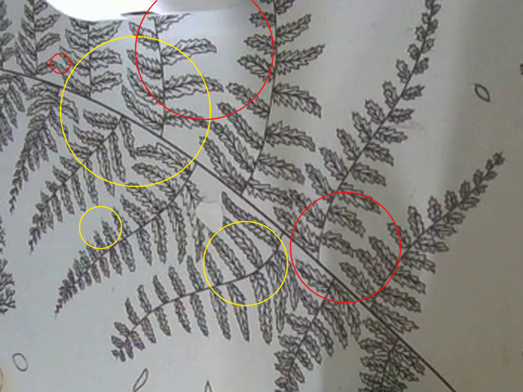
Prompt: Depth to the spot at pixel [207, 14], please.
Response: Around 119 millimetres.

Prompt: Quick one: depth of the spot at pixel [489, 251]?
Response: About 84 millimetres.

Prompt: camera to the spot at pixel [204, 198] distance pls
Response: It's 119 millimetres away.

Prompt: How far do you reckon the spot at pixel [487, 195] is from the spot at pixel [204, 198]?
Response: My estimate is 57 millimetres.

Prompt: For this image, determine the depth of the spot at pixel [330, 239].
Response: Estimated at 101 millimetres.

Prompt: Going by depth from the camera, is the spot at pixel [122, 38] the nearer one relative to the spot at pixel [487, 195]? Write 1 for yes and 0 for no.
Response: 0

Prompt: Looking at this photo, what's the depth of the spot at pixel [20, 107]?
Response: Estimated at 156 millimetres.

